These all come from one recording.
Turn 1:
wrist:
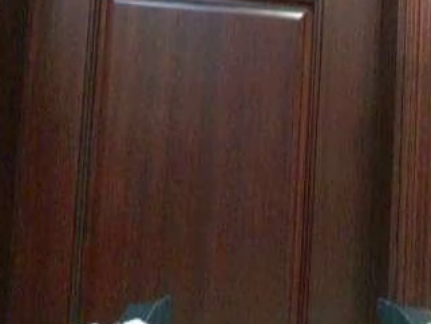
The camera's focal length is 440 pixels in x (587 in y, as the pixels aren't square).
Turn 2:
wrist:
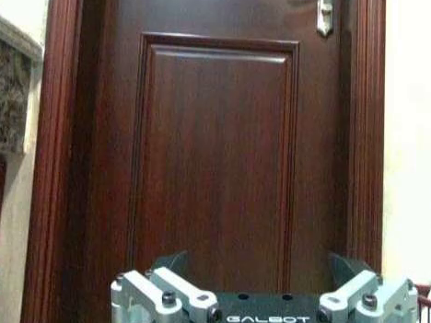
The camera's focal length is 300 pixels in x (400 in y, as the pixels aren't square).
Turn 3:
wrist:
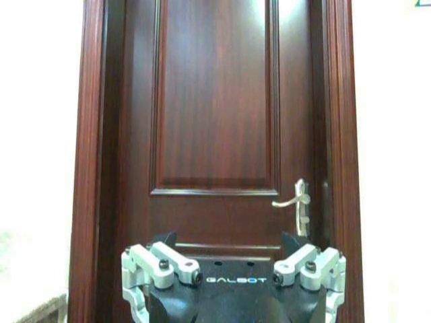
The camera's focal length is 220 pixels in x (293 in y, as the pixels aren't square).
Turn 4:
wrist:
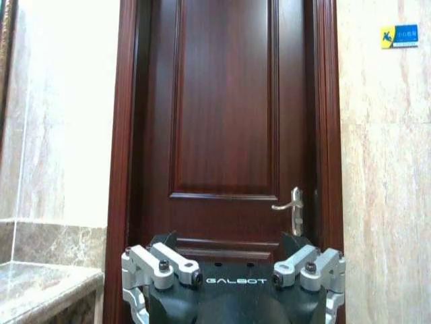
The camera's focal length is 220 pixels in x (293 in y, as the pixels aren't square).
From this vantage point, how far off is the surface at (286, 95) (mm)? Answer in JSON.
{"estimate_mm": 908}

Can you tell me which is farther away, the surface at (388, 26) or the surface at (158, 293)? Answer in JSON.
{"estimate": "surface at (388, 26)"}

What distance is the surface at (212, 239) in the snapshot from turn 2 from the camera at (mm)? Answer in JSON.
{"estimate_mm": 819}

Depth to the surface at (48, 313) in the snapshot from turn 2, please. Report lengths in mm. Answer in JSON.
{"estimate_mm": 737}

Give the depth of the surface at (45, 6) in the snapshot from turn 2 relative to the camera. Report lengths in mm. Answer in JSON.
{"estimate_mm": 797}

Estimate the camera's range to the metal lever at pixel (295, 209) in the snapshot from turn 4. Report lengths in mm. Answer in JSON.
{"estimate_mm": 847}

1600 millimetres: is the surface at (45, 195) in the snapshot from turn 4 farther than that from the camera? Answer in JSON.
{"estimate": false}

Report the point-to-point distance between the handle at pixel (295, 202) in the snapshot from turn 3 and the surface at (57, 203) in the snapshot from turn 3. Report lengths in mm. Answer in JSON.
{"estimate_mm": 766}

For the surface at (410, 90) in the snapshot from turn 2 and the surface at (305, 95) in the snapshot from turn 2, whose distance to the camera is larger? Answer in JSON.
{"estimate": "surface at (305, 95) in the snapshot from turn 2"}

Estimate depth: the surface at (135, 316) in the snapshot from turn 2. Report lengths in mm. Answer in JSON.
{"estimate_mm": 163}

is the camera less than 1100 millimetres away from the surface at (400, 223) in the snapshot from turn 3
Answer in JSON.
{"estimate": true}

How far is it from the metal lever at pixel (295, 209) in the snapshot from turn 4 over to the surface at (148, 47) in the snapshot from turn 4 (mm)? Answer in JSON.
{"estimate_mm": 807}

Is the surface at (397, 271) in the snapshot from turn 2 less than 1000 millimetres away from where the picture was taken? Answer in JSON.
{"estimate": true}

